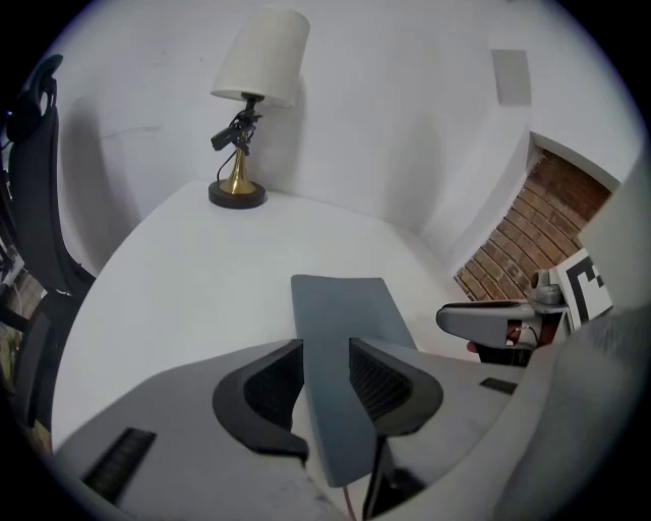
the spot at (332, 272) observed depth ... 0.251 meters
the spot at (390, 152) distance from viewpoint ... 0.400 meters
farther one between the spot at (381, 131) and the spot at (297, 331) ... the spot at (381, 131)
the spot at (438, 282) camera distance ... 0.370 meters
